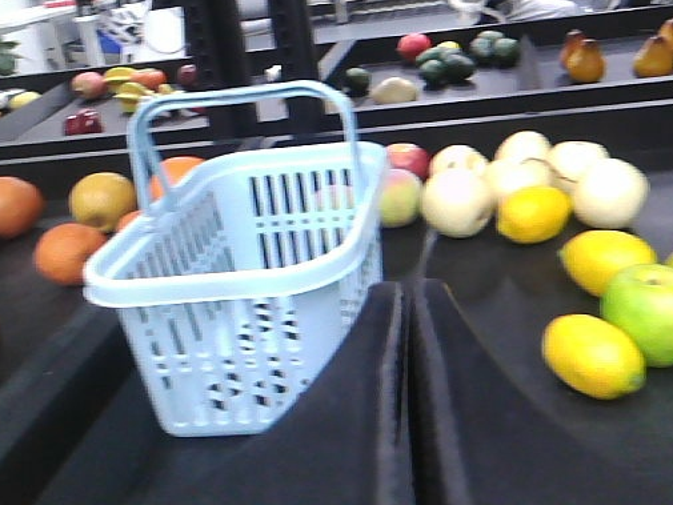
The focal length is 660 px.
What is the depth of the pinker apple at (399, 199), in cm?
84.5
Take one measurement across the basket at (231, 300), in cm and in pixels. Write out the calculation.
Actual size: about 26.4 cm
Endpoints: (225, 434), (241, 88)
Size in the image = sqrt((241 - 225)^2 + (434 - 88)^2) = 346 px
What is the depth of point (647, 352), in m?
0.51
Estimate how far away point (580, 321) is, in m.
0.52
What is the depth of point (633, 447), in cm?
45.8
